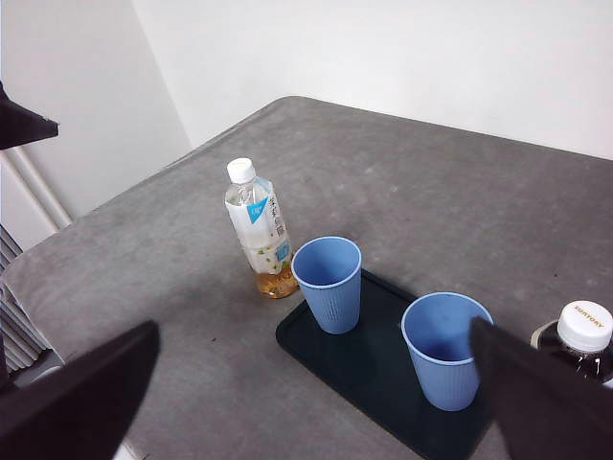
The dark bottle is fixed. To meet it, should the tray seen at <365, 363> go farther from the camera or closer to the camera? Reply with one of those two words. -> closer
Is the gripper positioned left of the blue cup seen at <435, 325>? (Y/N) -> Y
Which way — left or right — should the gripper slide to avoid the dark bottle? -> left
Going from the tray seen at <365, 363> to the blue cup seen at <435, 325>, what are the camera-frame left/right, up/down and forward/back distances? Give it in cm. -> right 6.8 cm, then up 5.7 cm, then back 5.0 cm
